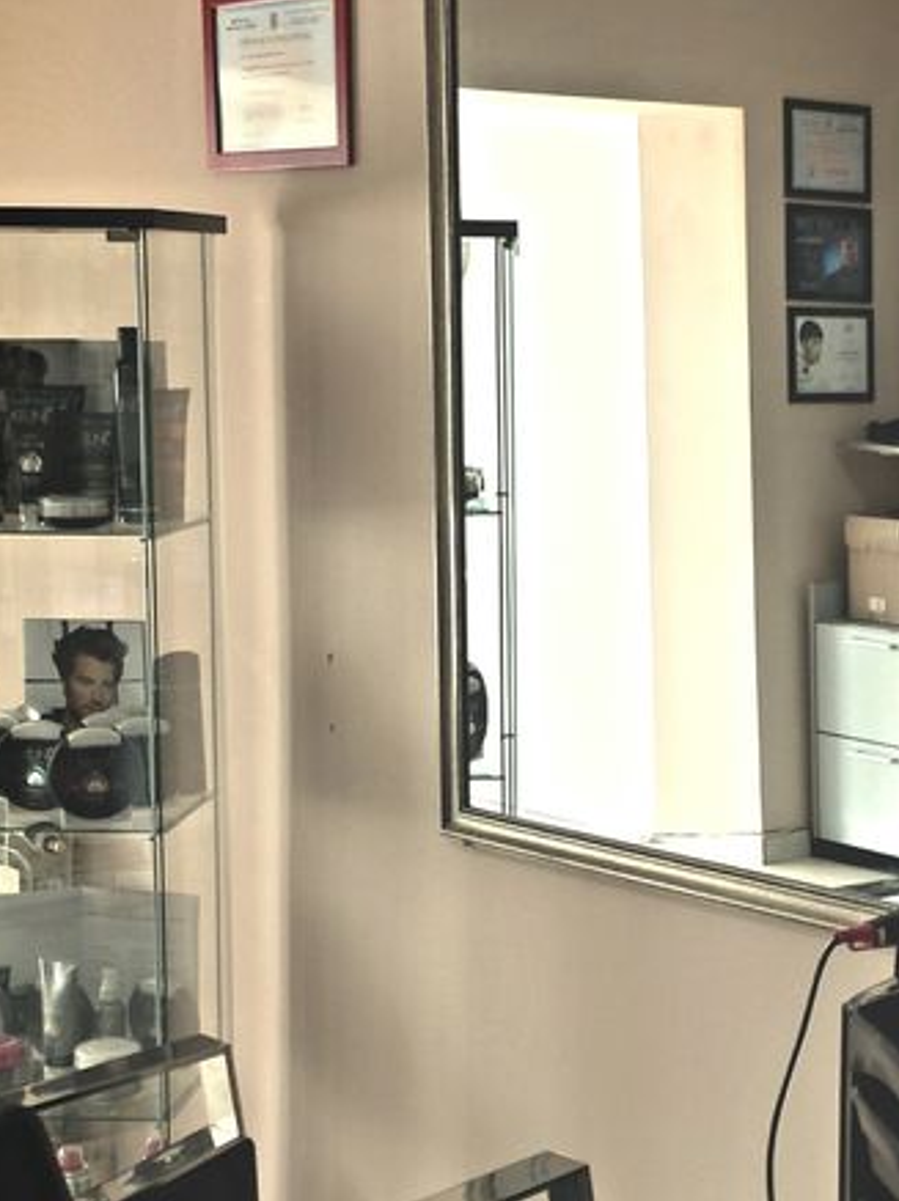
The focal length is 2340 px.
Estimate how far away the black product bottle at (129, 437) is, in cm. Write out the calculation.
Opposite edges: (129, 326), (131, 524)
True size ~ 27.9 cm
Size in pixels = sqrt((131 - 129)**2 + (524 - 326)**2) = 198 px
Depth = focal length * true size / size in pixels = 2340 * 27.9 / 198 = 329.7 cm
